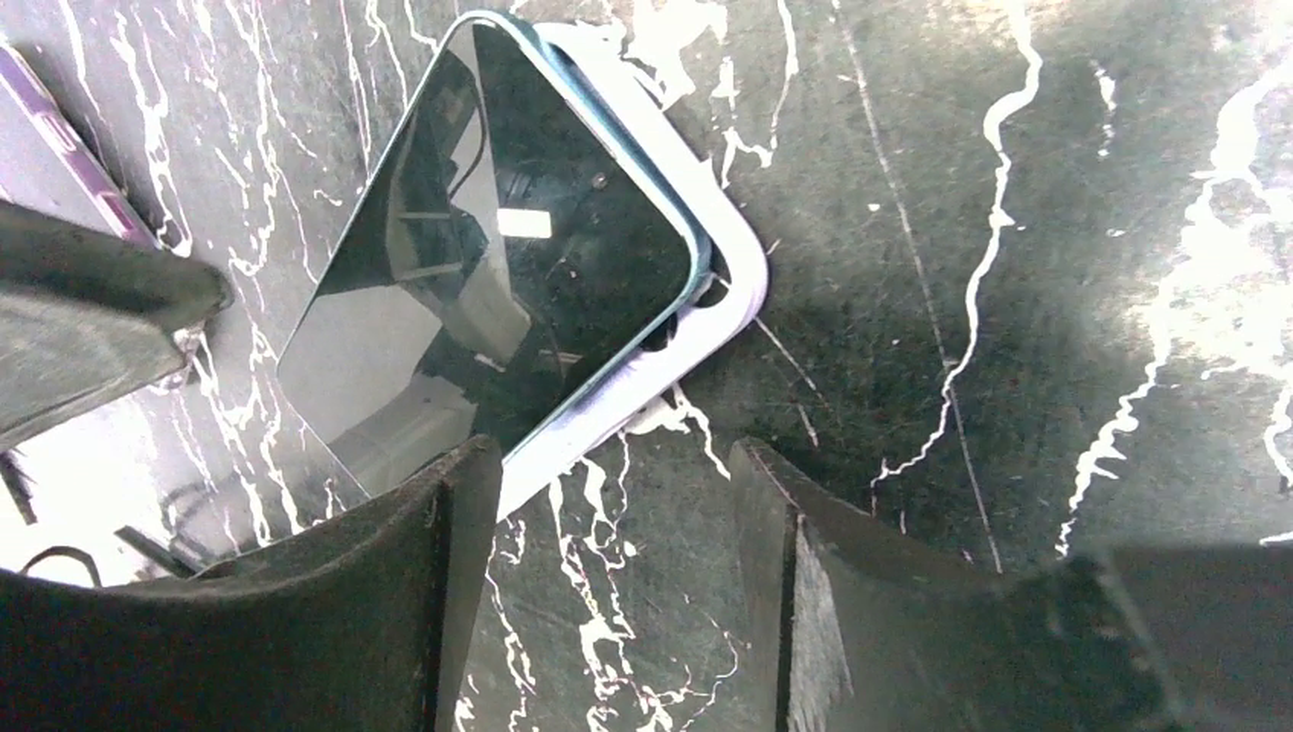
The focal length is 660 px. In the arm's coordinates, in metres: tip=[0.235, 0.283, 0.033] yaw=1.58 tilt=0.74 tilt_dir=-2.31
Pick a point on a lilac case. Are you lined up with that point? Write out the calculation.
Lilac case: at (653, 369)
Going straight down, the gripper lands at: (655, 420)
Offset right in the image ≈ 0.004 m
Offset up in the image ≈ 0.018 m
Image right, in the arm's axes = (cos(yaw), sin(yaw)) = (cos(1.58), sin(1.58)) = (-0.009, 1.000)
Image up, in the arm's axes = (-sin(yaw), cos(yaw)) = (-1.000, -0.009)
Move = offset right × image right + offset up × image up = 0.004 × (-0.009, 1.000) + 0.018 × (-1.000, -0.009) = (-0.018, 0.004) m
Target = tip + move = (0.235, 0.283) + (-0.018, 0.004) = (0.217, 0.287) m
Distance to move = √((-0.018)² + 0.004²) = 0.018 m
Lined up (within 0.02 m)? 0.018 < 0.02, so yes
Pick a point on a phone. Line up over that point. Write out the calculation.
Phone: at (523, 255)
Going straight down, the gripper lands at: (655, 420)
Offset right in the image ≈ -0.023 m
Offset up in the image ≈ 0.042 m
Image right, in the arm's axes = (cos(yaw), sin(yaw)) = (cos(1.58), sin(1.58)) = (-0.009, 1.000)
Image up, in the arm's axes = (-sin(yaw), cos(yaw)) = (-1.000, -0.009)
Move = offset right × image right + offset up × image up = -0.023 × (-0.009, 1.000) + 0.042 × (-1.000, -0.009) = (-0.042, -0.023) m
Target = tip + move = (0.235, 0.283) + (-0.042, -0.023) = (0.193, 0.260) m
Distance to move = √((-0.042)² + (-0.023)²) = 0.048 m
Lined up to begin with (within 0.02 m)? 0.048 ≥ 0.02, so no
